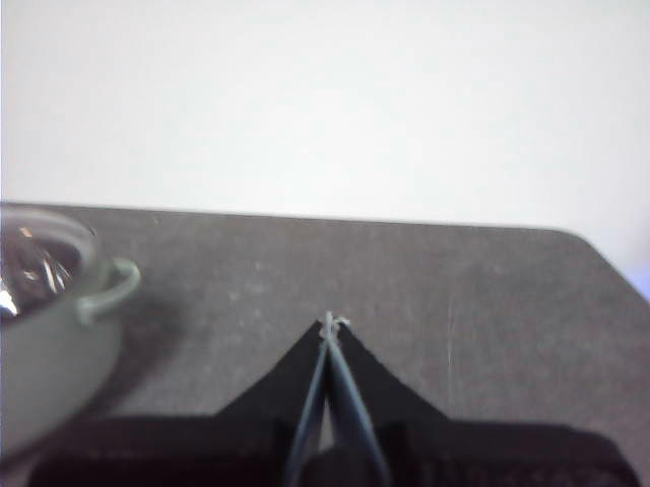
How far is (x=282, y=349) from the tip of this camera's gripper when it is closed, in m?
0.384

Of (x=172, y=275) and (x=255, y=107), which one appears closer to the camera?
(x=172, y=275)

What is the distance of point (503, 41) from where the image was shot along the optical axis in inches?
26.28

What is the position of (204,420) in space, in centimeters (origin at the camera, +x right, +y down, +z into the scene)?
(-1.6, 2.2, 5.7)

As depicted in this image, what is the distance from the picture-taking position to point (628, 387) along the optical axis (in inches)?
18.54

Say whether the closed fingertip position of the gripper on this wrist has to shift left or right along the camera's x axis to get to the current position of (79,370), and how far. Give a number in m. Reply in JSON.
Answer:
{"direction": "left", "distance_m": 0.207}

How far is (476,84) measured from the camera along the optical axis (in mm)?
697

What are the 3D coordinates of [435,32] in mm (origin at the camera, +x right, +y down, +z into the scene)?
(148, -304, 667)

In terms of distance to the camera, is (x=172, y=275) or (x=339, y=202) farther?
(x=339, y=202)

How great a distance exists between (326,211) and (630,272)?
0.551 meters

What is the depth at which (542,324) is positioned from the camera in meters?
0.561

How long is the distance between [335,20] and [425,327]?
45.2 cm

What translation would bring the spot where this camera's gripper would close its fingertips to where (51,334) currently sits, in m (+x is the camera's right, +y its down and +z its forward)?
(-0.211, 0.043, 0.211)

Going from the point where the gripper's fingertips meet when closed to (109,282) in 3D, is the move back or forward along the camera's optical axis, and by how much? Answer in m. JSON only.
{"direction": "forward", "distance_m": 0.266}

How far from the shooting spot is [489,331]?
0.544 metres

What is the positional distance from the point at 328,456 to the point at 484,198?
27.84 inches

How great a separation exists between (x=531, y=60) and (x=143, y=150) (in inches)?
24.84

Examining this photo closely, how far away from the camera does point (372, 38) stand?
67.5 cm

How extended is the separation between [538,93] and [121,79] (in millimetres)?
645

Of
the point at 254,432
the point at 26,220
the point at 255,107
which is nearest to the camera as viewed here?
the point at 254,432

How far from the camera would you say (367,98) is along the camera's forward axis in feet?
2.350

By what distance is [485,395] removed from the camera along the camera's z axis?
454mm

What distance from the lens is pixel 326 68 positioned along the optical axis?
27.49 inches

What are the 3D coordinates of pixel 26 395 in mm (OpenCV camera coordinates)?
(-224, 112, 335)

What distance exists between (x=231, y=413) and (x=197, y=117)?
735 mm

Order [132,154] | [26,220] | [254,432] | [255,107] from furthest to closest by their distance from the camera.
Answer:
[132,154] > [255,107] > [26,220] > [254,432]

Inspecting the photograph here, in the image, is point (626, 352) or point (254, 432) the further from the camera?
point (626, 352)
